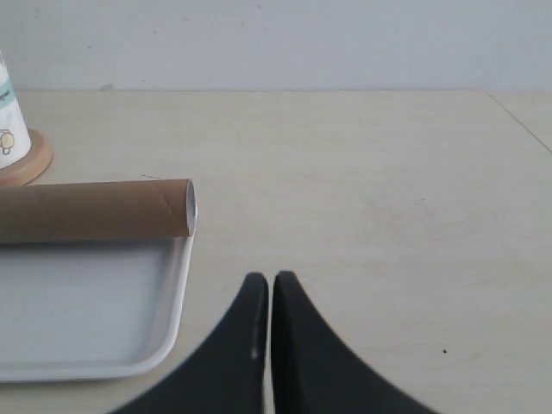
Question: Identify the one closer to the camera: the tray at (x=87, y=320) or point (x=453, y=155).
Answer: It's the tray at (x=87, y=320).

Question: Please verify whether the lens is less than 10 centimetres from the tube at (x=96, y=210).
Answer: No

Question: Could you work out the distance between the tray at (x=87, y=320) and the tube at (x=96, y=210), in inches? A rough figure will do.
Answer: Somewhere around 3 inches.

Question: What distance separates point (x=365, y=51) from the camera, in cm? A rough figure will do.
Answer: About 63 centimetres from the camera.

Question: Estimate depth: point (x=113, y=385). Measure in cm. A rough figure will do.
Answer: Close to 28 centimetres.

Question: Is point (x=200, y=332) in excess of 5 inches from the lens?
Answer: Yes

